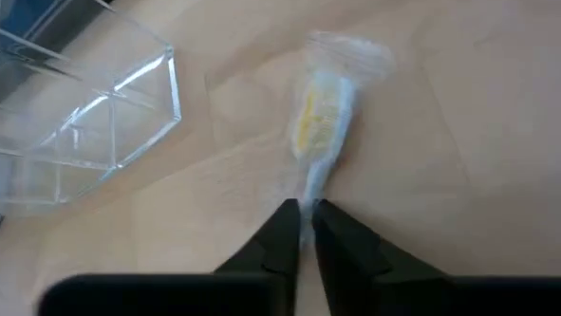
1. Quick one: depth of the wrapped yellow toothbrush @ column 321, row 128?
11.3 cm
2. I want to know how far pixel column 231, row 114 is from the camera.
13.9 cm
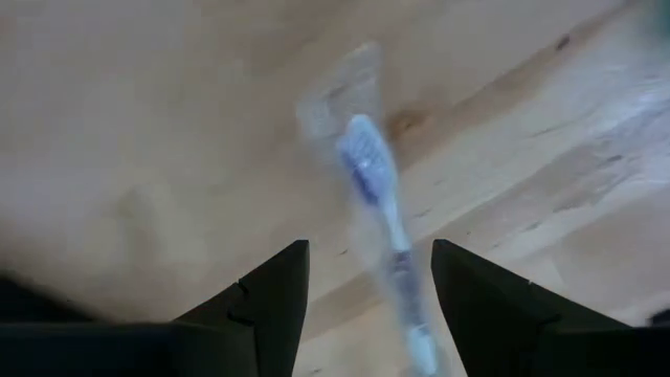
3. Quick one: depth of pixel column 276, row 275?
7.9 cm
4. I want to know how far the toothbrush @ column 382, row 209 is from the camera.
14.1 cm
